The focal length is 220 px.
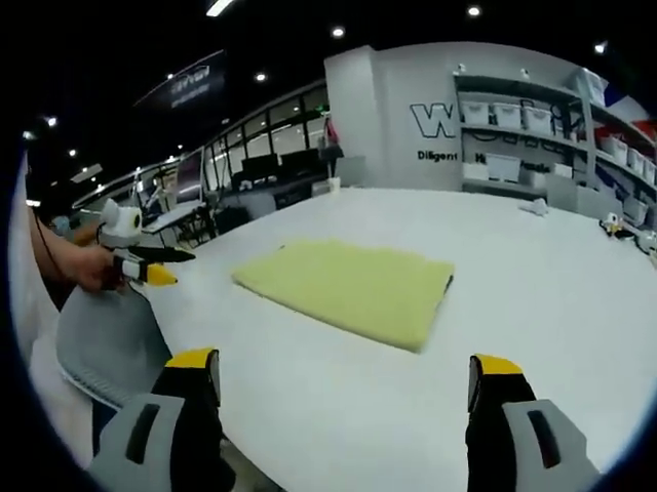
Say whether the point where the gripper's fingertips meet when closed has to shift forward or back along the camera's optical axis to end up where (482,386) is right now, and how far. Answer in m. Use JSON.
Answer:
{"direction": "back", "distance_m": 0.064}

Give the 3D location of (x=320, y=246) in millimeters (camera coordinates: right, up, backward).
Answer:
(-45, 24, -501)

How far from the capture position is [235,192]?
2689 mm

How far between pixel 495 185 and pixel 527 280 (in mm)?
1850

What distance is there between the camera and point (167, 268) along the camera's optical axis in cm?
52.6

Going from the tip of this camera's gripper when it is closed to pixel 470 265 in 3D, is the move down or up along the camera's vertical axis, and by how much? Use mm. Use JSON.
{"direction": "up", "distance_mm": 39}

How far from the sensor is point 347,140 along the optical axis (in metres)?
2.560

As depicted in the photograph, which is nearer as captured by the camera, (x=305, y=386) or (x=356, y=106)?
(x=305, y=386)

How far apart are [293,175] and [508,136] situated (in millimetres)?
2889

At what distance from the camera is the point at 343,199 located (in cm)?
98.2

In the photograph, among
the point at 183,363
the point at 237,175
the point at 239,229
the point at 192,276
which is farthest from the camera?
the point at 237,175

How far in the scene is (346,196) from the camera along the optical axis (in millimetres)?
1054

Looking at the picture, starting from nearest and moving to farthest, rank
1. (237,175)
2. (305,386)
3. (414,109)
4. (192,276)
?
(305,386) < (192,276) < (414,109) < (237,175)

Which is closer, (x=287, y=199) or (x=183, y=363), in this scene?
(x=183, y=363)

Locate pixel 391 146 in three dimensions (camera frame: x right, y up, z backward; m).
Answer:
(0.663, 1.445, -2.511)

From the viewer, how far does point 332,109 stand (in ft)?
8.041

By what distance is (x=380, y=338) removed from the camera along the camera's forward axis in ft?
0.778

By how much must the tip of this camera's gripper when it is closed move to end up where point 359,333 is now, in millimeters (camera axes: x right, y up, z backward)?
(12, -37, -123)

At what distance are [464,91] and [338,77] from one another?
5.369ft

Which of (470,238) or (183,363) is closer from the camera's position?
(183,363)

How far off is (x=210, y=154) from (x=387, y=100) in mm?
5555

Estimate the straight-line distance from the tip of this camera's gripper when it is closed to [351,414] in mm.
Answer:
90

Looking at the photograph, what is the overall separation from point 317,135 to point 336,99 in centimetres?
124.6

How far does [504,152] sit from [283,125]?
3997 millimetres

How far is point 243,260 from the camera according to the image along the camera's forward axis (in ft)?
1.605

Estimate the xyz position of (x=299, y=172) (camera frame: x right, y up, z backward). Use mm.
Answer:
(-603, 1237, -2975)

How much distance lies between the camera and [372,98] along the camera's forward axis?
2139 millimetres
